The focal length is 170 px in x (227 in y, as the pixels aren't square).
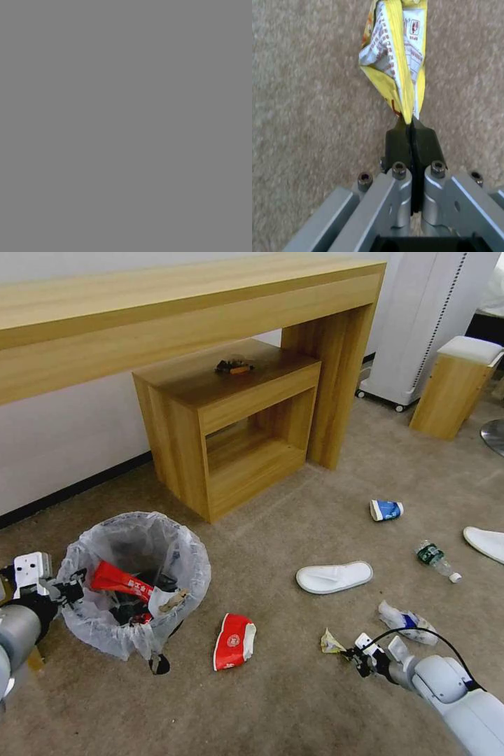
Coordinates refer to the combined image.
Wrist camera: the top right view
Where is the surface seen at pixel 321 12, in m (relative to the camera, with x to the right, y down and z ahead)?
(-0.057, -0.087, 0.178)

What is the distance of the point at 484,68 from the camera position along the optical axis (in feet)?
0.527

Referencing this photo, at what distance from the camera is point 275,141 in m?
0.167

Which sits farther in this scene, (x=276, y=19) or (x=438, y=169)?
(x=276, y=19)

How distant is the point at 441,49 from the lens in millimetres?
166

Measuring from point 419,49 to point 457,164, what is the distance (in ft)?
0.280

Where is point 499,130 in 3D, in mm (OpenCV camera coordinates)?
(113, 3, 150)

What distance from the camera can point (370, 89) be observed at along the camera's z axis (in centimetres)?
17.5

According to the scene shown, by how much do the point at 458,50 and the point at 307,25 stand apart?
0.502 ft

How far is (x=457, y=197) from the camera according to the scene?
7.7 centimetres

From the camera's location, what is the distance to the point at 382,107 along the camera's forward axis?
0.172 m

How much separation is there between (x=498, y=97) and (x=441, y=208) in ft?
0.382

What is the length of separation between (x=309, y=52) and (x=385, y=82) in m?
0.088

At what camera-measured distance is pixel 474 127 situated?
0.152 metres

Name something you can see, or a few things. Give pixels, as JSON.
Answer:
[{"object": "yellow crumpled wrapper", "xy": [397, 59]}]

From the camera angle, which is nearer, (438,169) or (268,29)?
(438,169)

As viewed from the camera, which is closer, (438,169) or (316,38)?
(438,169)

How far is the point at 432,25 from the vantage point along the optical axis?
171 millimetres
